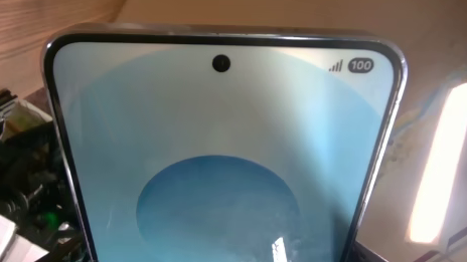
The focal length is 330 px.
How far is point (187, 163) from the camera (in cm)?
7.7
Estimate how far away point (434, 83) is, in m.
0.839
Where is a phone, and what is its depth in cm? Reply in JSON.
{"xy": [222, 121], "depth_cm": 7.2}
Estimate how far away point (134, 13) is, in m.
0.849
